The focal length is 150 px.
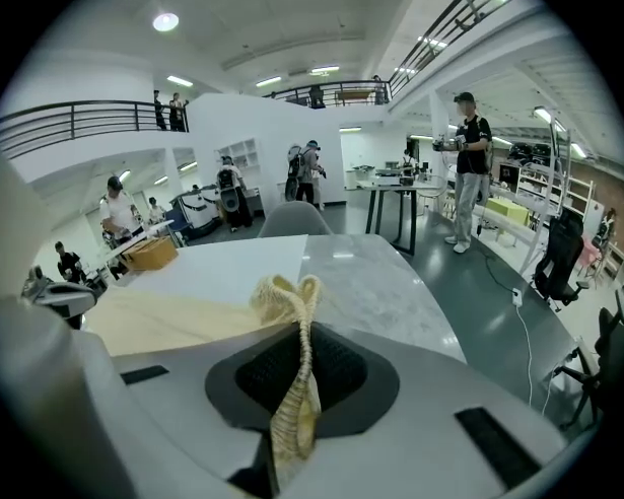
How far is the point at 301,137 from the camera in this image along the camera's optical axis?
9.783 feet

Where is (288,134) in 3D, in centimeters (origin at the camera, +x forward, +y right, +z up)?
(294.7, -51.4, 260.4)

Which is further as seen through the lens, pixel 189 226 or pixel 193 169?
pixel 193 169

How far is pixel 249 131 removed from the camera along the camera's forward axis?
2887 mm

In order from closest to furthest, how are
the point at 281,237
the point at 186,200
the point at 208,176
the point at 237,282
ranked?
the point at 237,282, the point at 281,237, the point at 186,200, the point at 208,176

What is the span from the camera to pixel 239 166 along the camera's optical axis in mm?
3274

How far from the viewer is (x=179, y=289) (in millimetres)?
338

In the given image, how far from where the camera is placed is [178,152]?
2989 mm

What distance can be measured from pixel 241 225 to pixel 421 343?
3534 mm

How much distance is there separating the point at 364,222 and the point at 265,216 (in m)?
2.255

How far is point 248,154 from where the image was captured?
10.172 feet

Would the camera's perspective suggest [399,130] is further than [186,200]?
Yes

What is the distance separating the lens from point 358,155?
5035 millimetres

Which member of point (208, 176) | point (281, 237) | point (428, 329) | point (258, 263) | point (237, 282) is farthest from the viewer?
point (208, 176)

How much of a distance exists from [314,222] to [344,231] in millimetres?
1704

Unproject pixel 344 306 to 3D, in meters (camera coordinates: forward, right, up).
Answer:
(0.252, 0.056, -0.099)

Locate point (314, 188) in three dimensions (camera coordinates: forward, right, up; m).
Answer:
(3.175, 0.048, 1.331)

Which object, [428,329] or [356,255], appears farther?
[356,255]

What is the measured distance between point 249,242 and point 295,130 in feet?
11.677

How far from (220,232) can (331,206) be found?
2650 millimetres

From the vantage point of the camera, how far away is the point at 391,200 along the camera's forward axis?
372.8cm

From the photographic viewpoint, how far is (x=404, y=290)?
0.260 meters

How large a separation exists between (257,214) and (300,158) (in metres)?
2.024
